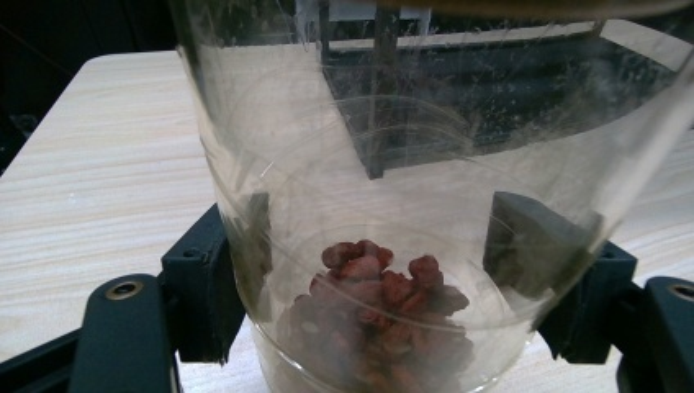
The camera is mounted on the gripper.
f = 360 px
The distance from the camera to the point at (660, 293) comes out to 0.063 m.
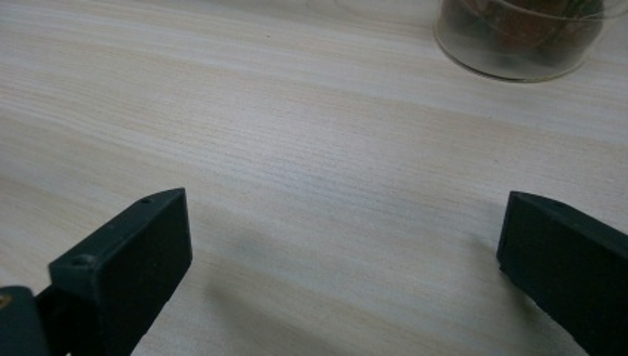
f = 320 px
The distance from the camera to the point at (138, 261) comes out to 0.065 m.
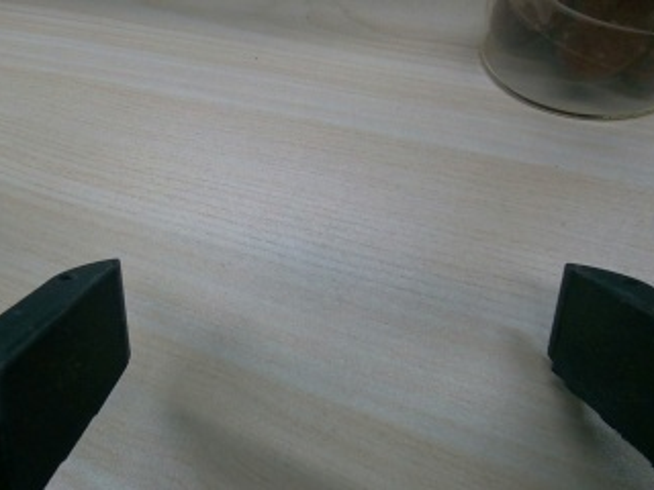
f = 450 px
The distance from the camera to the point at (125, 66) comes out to 0.170 m.
